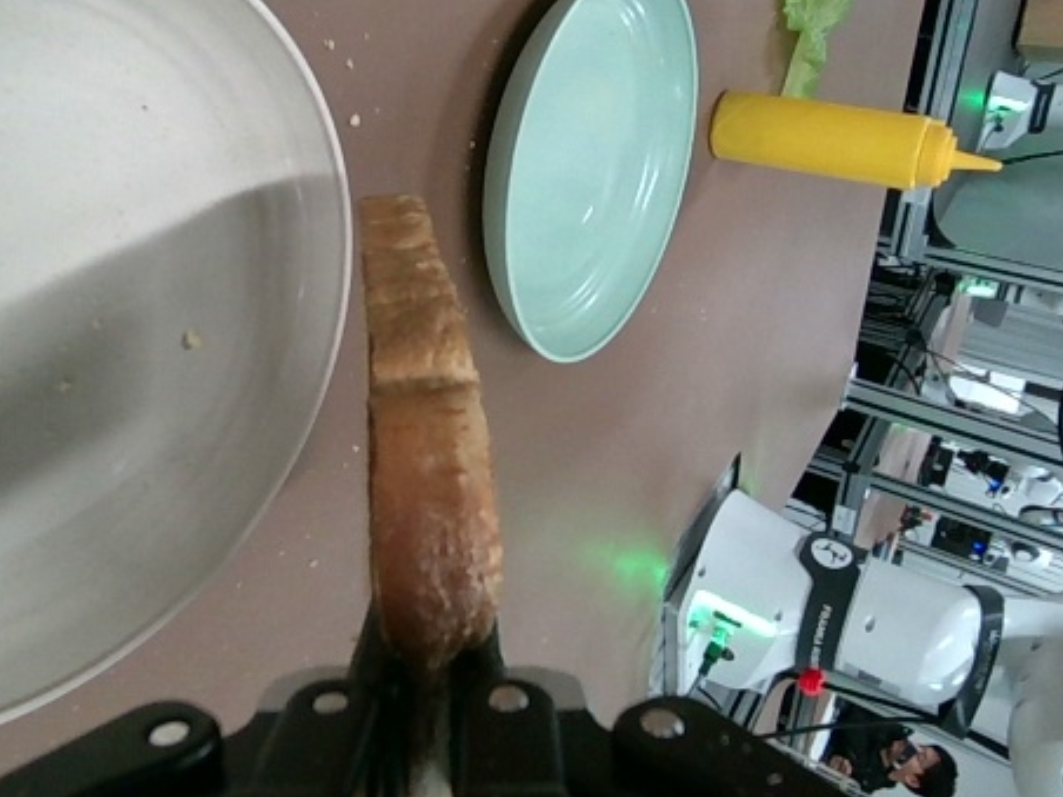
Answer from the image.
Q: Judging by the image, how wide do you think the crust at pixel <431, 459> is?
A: 17 mm
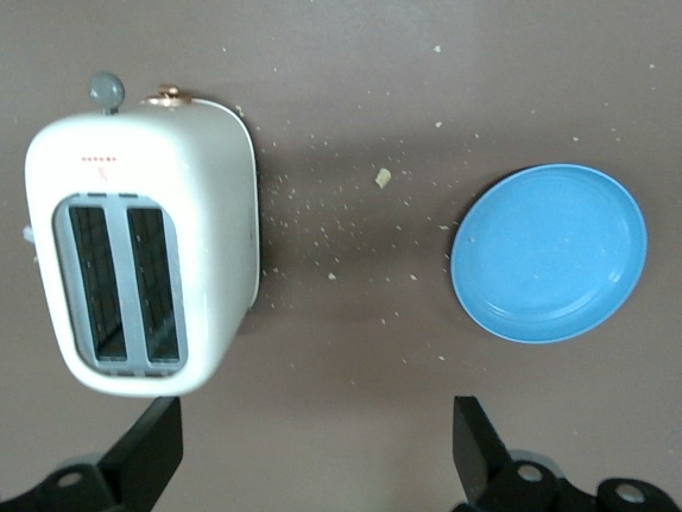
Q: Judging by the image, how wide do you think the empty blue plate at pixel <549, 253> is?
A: 198 mm
